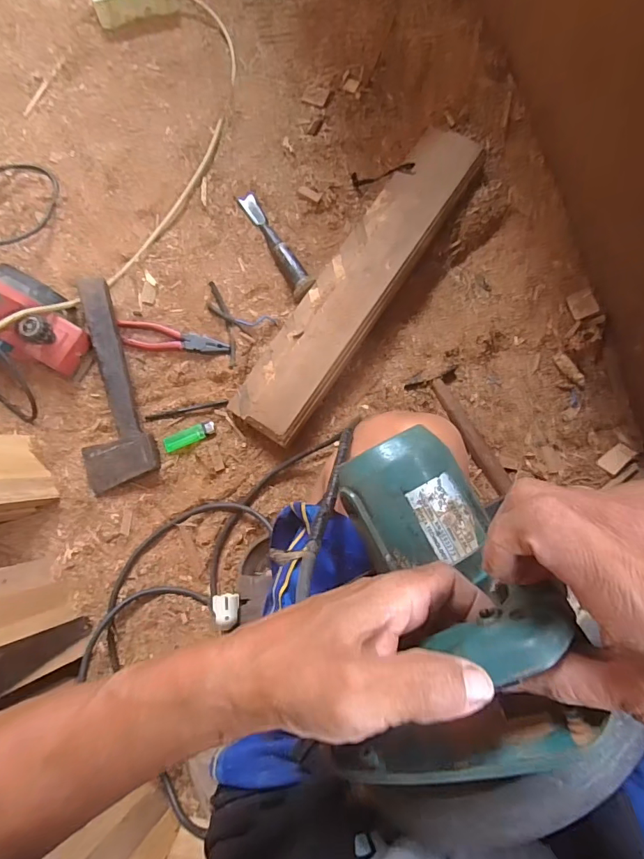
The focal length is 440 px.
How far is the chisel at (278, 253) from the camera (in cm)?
75.9
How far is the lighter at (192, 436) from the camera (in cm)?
70.1
